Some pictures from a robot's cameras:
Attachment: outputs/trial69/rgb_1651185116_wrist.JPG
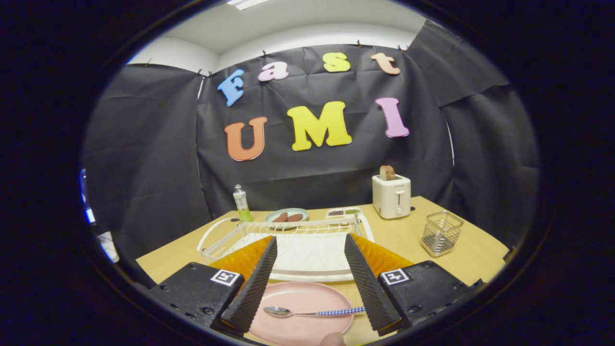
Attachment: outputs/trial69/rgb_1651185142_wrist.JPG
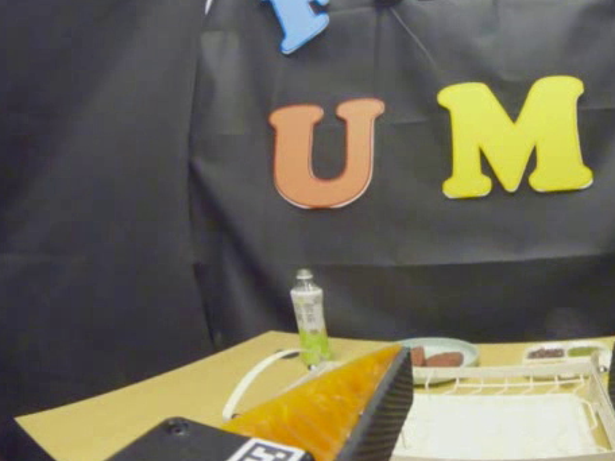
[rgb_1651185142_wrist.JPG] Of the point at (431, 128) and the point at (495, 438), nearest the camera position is the point at (495, 438).
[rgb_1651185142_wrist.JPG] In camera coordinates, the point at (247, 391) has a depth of 0.707 metres.
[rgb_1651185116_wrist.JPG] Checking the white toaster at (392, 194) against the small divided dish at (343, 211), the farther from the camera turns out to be the small divided dish.
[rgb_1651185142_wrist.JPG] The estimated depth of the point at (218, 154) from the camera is 1.204 metres.
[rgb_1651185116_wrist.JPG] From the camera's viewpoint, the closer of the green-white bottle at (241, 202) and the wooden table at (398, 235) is the wooden table.
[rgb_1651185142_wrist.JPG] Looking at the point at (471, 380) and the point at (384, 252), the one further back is the point at (384, 252).
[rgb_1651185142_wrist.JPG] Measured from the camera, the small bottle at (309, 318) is 0.805 metres away.
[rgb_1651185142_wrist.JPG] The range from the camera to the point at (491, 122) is 0.916 metres.
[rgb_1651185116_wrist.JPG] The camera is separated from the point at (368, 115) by 0.836 metres.
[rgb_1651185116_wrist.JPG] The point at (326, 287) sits 0.210 metres from the camera.
